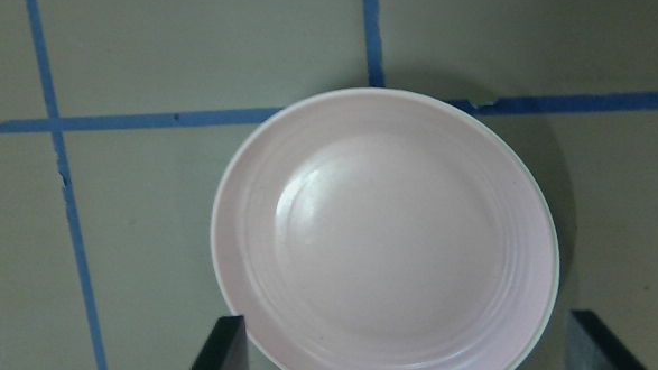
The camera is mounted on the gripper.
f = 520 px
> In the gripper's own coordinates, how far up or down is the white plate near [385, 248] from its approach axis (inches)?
Down 1.2in.
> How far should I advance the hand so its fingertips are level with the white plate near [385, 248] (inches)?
6.6in.
